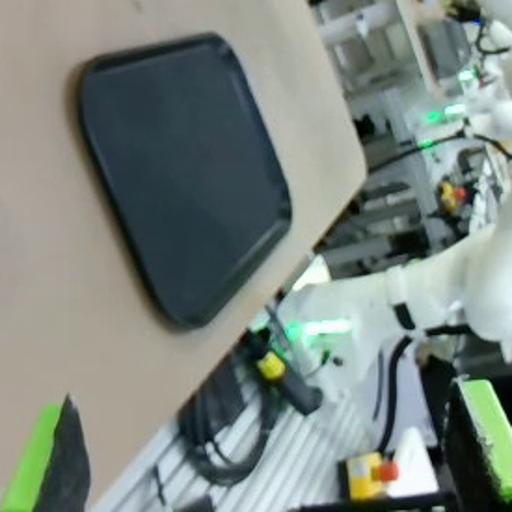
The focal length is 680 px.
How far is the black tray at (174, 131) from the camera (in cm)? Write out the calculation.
Physical size ≈ 26.2 cm
Opposite edges: (142, 49), (236, 289)
Size in pixels = √((236 - 142)² + (289 - 49)²) = 258 px
Distance = focal length · physical size / size in pixels = 680 · 26.2 / 258 = 69.1 cm
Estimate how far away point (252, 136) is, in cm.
83.8
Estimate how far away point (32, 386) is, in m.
0.439
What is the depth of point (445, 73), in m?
2.298
